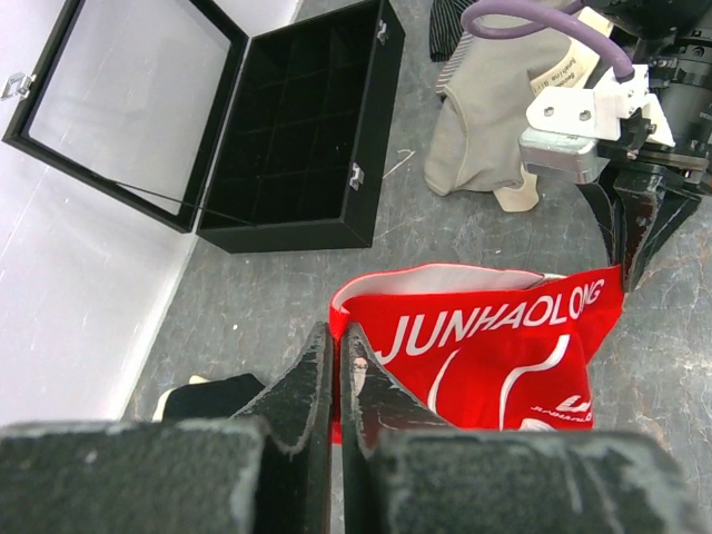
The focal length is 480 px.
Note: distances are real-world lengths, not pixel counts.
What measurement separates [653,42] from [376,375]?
296mm

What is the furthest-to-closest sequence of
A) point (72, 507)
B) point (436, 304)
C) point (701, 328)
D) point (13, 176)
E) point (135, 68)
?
point (135, 68) → point (13, 176) → point (701, 328) → point (436, 304) → point (72, 507)

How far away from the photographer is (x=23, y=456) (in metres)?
0.03

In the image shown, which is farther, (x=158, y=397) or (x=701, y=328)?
(x=158, y=397)

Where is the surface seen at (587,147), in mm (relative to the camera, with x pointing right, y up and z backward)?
(118, 61, -247)

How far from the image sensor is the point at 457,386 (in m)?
0.24

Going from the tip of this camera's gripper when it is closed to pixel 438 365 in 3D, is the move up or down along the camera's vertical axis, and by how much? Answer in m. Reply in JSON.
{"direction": "down", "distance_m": 0.024}

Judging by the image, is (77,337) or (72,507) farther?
(77,337)

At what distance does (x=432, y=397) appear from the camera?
21.9cm

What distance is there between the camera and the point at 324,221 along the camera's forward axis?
0.56 metres

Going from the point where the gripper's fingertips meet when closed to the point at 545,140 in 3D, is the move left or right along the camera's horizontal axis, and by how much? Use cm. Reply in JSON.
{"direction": "right", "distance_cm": 10.7}

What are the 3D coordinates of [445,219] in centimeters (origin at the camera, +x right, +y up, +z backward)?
(10.7, 5.6, -57.8)

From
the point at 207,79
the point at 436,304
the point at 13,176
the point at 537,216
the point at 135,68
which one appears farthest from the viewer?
the point at 207,79

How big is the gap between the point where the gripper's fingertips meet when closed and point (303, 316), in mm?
480

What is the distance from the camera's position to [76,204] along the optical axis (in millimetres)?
634

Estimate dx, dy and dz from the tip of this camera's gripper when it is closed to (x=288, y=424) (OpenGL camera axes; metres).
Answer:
(-0.005, -0.005, 0.077)

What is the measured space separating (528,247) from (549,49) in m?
0.21

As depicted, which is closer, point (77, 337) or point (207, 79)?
point (77, 337)

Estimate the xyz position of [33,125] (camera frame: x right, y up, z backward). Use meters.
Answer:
(-0.360, 0.159, -0.525)

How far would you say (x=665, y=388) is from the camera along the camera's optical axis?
0.42m

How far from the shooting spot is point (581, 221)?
0.50 metres

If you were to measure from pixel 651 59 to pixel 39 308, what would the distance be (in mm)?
699

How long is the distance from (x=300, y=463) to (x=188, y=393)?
615 millimetres

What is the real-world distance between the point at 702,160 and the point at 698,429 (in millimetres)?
250

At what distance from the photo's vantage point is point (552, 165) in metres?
0.27

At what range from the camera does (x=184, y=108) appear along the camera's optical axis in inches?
27.80

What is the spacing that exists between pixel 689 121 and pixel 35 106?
59.6cm
